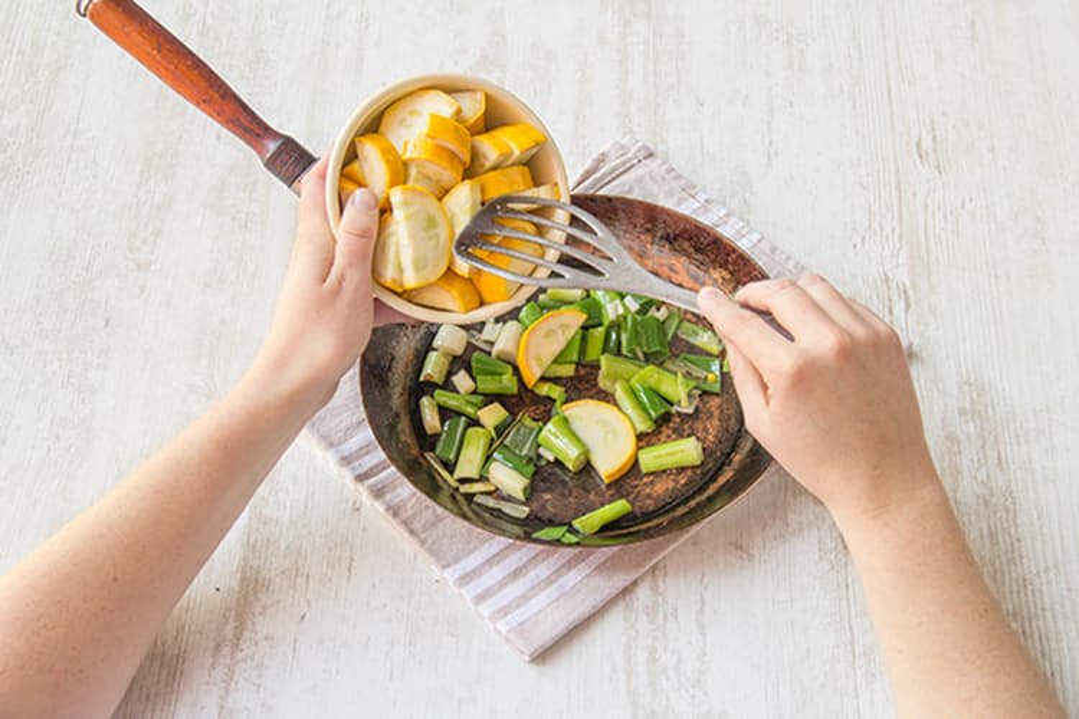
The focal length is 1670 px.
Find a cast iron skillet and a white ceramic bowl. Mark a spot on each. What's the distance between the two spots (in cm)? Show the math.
Cast iron skillet: at (553, 482), depth ~ 104.6 cm
White ceramic bowl: at (494, 118), depth ~ 102.0 cm
Gap in the image plane ~ 22.7 cm
Depth gap = 104.6 - 102.0 = 2.6 cm
Total distance = sqrt(gap in the image plane**2 + depth gap**2) = sqrt(22.7**2 + 2.6**2) = 22.8 cm
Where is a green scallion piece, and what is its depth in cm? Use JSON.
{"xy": [602, 516], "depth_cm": 102.3}
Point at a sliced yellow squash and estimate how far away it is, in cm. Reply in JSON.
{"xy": [420, 235], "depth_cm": 95.8}
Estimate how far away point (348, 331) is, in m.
0.972
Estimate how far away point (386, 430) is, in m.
1.033
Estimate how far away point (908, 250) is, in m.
1.170
